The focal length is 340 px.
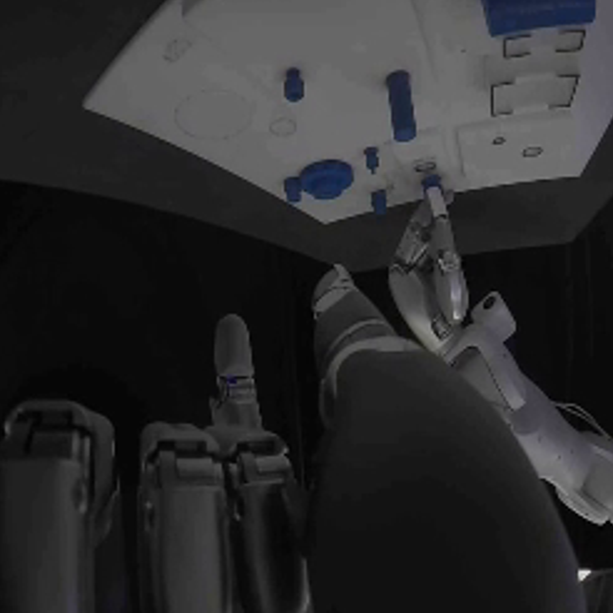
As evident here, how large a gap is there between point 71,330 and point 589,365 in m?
1.780

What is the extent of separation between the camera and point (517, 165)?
0.345 meters

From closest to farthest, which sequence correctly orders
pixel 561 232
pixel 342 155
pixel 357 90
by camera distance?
pixel 357 90, pixel 342 155, pixel 561 232

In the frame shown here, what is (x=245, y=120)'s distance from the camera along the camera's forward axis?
0.921ft

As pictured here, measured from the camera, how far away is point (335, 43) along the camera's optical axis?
0.192 meters

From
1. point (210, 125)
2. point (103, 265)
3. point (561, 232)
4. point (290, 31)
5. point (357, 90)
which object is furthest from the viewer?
point (103, 265)

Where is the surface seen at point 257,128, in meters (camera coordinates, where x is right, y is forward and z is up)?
(-0.043, 0.293, 0.131)

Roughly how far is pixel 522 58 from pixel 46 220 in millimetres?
905

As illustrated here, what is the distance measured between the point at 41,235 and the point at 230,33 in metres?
0.771

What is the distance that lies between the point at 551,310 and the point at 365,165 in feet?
4.108

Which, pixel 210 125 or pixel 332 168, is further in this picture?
pixel 332 168

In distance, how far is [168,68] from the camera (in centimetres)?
20.8

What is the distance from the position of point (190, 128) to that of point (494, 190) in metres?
0.402

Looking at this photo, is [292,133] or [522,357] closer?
[292,133]

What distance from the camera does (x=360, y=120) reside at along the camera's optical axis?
294 millimetres

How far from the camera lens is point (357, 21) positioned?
17.6 centimetres

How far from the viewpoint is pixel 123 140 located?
27.7 cm

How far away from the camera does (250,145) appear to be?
319 mm

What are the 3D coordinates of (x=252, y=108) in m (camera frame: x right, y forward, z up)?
(-0.044, 0.267, 0.134)

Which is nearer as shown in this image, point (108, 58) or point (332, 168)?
point (108, 58)

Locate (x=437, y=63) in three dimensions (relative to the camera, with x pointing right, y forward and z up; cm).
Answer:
(9.5, 22.4, 15.0)

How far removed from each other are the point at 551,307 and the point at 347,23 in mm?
1418

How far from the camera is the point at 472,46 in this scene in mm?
202
